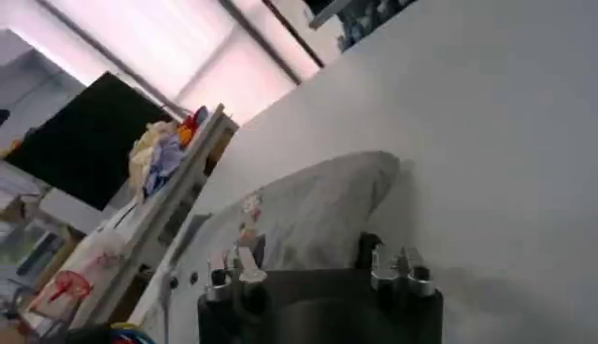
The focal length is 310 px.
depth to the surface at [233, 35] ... 210.5 centimetres
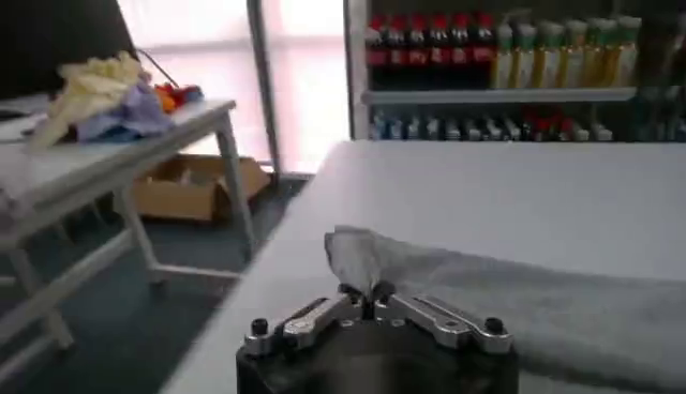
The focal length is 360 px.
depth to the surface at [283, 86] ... 199.8 centimetres
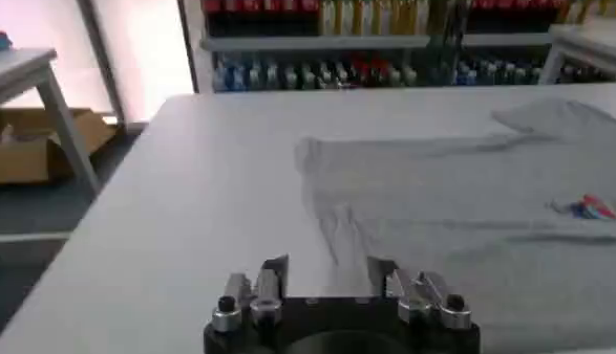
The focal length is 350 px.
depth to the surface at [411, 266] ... 31.1 centimetres
